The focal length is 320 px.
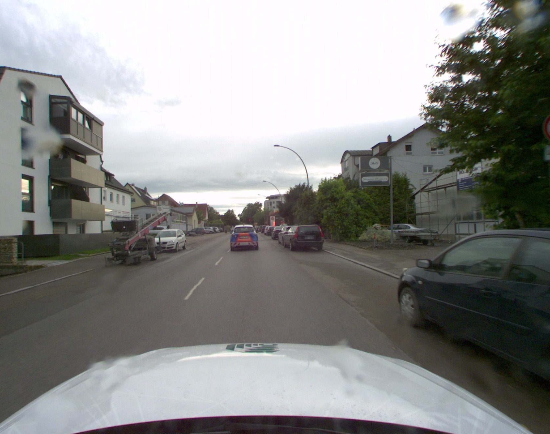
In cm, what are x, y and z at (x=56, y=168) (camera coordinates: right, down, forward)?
(-1504, -329, 2057)

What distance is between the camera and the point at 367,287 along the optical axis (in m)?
7.48

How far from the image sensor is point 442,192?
92.8 ft

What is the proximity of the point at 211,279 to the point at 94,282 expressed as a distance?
372 cm

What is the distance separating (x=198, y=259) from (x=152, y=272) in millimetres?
3681

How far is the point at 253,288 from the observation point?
23.5 feet

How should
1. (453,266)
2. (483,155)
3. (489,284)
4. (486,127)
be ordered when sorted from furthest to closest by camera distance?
(483,155)
(486,127)
(453,266)
(489,284)

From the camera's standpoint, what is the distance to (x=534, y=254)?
10.3 ft

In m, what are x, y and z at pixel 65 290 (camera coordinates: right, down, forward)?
(-5.48, 1.90, 7.75)

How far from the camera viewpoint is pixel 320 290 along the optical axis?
6.99 m

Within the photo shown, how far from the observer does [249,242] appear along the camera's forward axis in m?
18.3

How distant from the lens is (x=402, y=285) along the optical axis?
17.0 ft

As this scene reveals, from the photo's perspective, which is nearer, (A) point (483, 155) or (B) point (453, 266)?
(B) point (453, 266)

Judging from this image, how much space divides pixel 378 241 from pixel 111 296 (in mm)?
15397

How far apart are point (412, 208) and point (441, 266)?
103ft

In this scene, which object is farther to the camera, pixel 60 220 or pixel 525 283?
pixel 60 220

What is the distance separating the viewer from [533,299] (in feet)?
9.26

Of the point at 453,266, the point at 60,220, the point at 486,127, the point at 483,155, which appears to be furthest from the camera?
the point at 60,220

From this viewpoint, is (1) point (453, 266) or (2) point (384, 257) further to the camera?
(2) point (384, 257)

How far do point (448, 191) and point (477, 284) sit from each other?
27.0m

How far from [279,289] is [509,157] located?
20.4 feet

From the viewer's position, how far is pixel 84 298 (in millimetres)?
6811

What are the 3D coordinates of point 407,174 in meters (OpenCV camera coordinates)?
(16.47, -5.24, 41.95)
